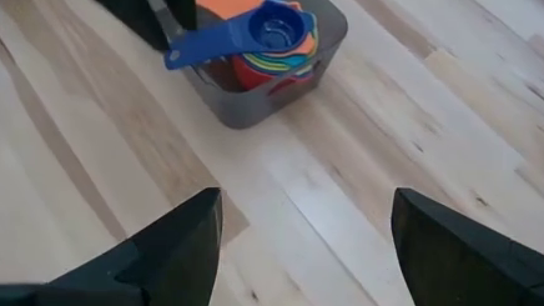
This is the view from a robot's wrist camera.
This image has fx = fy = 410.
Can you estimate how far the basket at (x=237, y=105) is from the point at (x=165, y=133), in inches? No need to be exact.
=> 3in
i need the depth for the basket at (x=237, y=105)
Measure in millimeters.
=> 364mm
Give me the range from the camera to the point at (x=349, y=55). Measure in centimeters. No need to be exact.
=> 45cm
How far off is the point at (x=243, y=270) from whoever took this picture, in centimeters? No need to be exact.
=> 35cm
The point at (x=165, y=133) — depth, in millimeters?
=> 393mm
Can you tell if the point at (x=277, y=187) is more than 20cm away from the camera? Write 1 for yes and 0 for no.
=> 1
